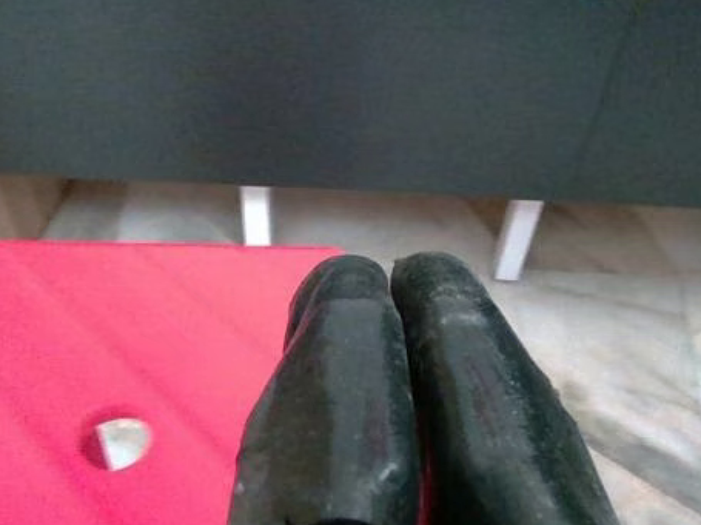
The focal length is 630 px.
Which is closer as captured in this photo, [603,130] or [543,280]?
[603,130]

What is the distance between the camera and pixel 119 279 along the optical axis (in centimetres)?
33.7

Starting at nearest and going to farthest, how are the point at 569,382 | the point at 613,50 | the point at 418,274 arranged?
1. the point at 418,274
2. the point at 613,50
3. the point at 569,382

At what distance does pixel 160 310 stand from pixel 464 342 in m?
0.278

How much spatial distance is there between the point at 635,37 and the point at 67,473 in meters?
0.693

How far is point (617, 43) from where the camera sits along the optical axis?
0.688 m

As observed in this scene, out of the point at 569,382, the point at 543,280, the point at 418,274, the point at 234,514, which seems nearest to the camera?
the point at 234,514

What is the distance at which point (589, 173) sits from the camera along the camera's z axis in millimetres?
800

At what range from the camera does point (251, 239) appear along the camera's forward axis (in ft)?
3.168

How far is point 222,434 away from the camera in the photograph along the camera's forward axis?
266 millimetres

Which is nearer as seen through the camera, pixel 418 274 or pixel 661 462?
pixel 418 274

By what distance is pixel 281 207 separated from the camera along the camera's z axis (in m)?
1.141

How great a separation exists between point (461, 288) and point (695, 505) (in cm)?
83.2

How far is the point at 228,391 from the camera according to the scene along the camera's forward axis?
28.4 cm

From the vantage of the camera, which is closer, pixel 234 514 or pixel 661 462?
pixel 234 514

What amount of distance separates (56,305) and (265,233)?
63.9 cm

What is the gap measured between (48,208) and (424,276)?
1.097 m

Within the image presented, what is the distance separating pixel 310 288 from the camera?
0.084 meters

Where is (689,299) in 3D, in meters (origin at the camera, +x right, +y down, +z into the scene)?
(0.554, 0.061, 1.009)

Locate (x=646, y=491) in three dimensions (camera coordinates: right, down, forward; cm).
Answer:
(36.5, 28.4, 75.5)

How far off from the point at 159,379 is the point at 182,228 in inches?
32.24

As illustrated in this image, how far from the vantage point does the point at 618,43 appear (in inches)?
27.08

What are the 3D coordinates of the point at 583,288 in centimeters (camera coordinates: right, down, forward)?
(38.1, 4.3, 101.8)
